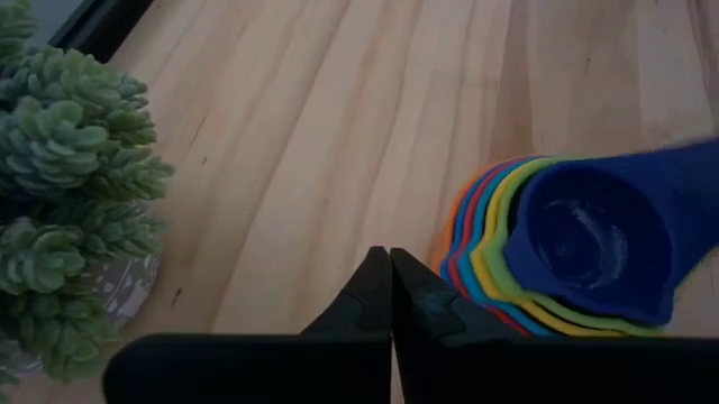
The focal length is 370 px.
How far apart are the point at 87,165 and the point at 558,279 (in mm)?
140

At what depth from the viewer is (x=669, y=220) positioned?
126mm

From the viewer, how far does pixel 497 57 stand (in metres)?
0.250

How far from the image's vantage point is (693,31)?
269mm

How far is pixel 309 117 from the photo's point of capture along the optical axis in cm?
22.4

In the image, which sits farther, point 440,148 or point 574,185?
point 440,148

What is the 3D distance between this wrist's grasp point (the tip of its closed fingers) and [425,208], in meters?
0.098

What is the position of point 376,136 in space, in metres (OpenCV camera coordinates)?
(0.009, -0.042, 0.220)

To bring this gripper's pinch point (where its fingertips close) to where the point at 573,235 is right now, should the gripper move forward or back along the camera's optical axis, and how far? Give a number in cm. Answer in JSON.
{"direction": "forward", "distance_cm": 2.7}

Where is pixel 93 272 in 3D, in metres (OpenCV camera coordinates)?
(-0.078, 0.019, 0.105)

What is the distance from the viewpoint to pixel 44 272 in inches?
3.45

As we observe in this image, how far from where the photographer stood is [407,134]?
22.2 centimetres

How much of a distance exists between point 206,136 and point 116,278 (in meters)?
0.108

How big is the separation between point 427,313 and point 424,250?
126 millimetres

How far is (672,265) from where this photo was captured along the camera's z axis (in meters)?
0.122

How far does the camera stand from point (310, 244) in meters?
0.191

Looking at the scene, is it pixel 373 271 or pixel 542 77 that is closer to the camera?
pixel 373 271

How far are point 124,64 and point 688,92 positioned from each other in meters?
0.377

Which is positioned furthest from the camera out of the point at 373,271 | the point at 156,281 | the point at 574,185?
the point at 156,281

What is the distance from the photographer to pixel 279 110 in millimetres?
225

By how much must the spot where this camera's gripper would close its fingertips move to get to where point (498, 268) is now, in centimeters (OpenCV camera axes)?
(3.7, 0.3, 1.7)

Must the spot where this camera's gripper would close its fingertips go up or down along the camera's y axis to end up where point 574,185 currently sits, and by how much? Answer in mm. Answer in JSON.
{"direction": "up", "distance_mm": 27}

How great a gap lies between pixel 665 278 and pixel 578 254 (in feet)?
0.086

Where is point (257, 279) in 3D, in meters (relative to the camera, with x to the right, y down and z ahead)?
(-0.052, 0.037, 0.183)

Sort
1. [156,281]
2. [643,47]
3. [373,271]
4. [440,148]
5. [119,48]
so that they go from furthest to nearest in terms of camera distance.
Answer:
[643,47] > [119,48] > [440,148] > [156,281] > [373,271]

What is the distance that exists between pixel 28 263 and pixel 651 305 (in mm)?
175

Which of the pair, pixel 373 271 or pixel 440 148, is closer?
pixel 373 271
